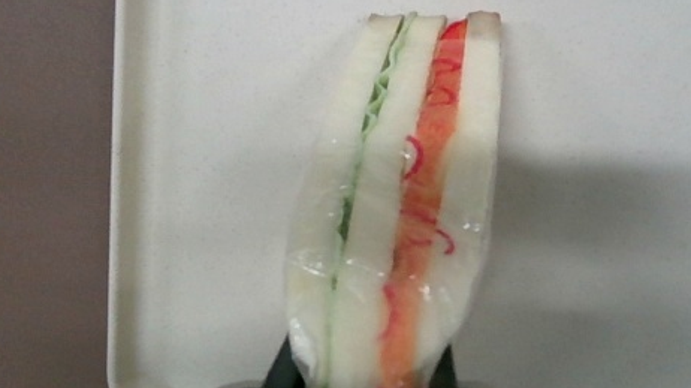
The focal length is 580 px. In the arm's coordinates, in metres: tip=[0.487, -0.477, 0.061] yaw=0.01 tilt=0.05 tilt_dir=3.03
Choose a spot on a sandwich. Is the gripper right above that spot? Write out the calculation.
Sandwich: at (398, 237)
Going straight down, the gripper lands at: (372, 355)
Offset right in the picture ≈ 0.009 m
Offset up in the picture ≈ 0.042 m
Picture right, in the arm's axes = (cos(yaw), sin(yaw)) = (cos(0.01), sin(0.01)) = (1.000, 0.010)
Picture up, in the arm's axes = (-sin(yaw), cos(yaw)) = (-0.010, 1.000)
Move = offset right · picture right + offset up · picture up = 0.009 · (1.000, 0.010) + 0.042 · (-0.010, 1.000) = (0.009, 0.042) m
Target = tip + move = (0.487, -0.477) + (0.009, 0.042) = (0.496, -0.435) m
Distance to move = √(0.009² + 0.042²) = 0.043 m
Lined up (within 0.02 m)? 0.043 ≥ 0.02, so no
